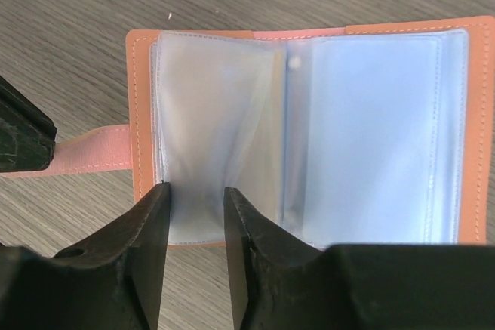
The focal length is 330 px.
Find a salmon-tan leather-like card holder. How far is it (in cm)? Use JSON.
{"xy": [331, 120], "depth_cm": 14.7}
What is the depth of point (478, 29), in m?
0.137
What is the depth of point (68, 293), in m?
0.044
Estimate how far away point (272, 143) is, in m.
0.152
